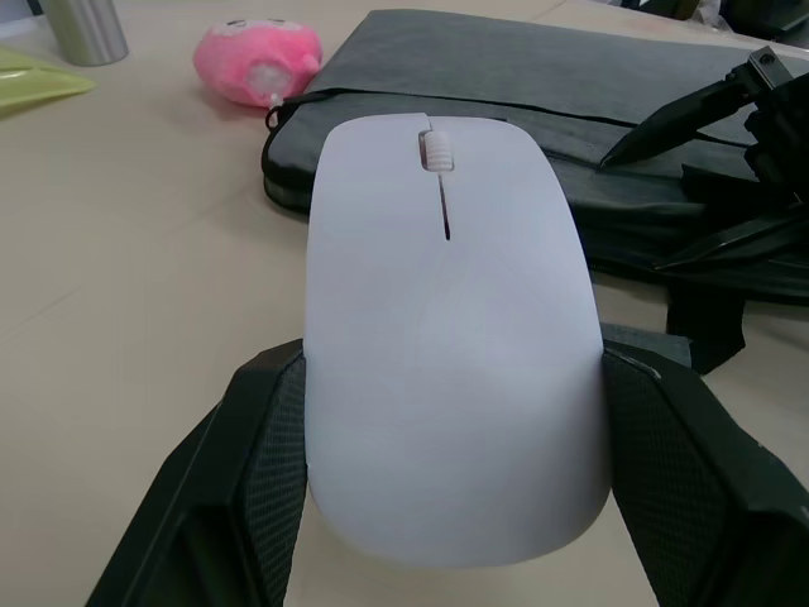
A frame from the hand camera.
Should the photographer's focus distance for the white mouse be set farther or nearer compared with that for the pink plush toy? nearer
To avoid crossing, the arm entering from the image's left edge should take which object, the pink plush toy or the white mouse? the pink plush toy
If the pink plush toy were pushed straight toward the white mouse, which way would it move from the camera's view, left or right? right
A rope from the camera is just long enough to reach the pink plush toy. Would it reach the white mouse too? yes
